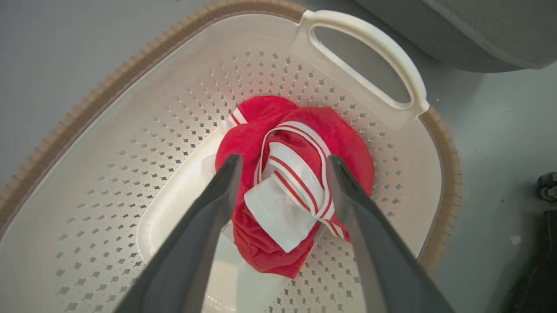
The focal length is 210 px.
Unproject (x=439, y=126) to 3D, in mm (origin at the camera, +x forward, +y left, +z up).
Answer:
(154, -118, 17)

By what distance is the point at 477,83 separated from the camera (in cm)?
35.7

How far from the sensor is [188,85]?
173 millimetres

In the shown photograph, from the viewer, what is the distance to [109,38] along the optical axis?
29.7cm

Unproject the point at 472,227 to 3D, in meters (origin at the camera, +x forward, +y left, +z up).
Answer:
(0.312, -0.294, -0.119)

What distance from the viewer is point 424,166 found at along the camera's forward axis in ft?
0.571

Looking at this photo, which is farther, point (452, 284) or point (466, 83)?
point (466, 83)

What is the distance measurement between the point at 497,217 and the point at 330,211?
32.9cm

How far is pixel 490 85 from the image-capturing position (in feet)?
1.184

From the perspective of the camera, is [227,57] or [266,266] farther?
[266,266]

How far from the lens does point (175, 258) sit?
0.191ft

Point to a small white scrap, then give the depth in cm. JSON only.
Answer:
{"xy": [515, 239], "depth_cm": 31.6}

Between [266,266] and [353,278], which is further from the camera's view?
[266,266]

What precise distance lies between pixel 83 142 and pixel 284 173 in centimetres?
14.7

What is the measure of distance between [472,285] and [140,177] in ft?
1.507

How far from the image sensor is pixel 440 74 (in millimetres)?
350

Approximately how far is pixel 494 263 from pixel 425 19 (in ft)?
1.209

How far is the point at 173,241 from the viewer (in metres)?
0.062
